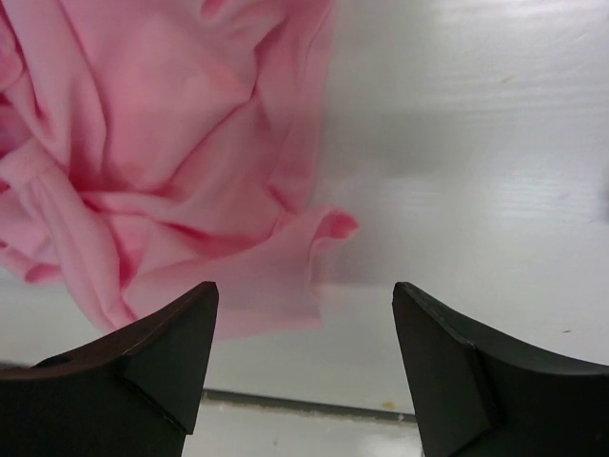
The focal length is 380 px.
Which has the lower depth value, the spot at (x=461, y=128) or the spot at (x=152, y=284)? the spot at (x=461, y=128)
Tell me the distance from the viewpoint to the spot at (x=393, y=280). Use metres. 0.224 m
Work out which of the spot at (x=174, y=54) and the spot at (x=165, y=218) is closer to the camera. the spot at (x=174, y=54)
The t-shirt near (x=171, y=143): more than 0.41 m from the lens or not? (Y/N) N
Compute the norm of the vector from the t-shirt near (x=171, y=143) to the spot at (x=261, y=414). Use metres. 0.228 m
